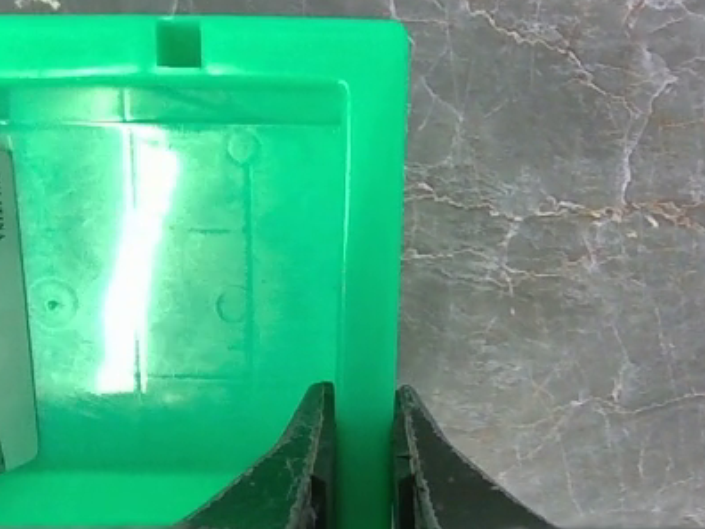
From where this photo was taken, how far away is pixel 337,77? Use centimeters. Close to 11.1 centimeters.
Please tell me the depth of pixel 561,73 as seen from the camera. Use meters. 0.204 meters or so.
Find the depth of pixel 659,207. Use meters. Somewhere near 0.213 meters.
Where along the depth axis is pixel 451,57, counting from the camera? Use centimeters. 20.1 centimeters or so.
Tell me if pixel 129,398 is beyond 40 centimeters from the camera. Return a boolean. False
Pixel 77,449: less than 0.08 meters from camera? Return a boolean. False
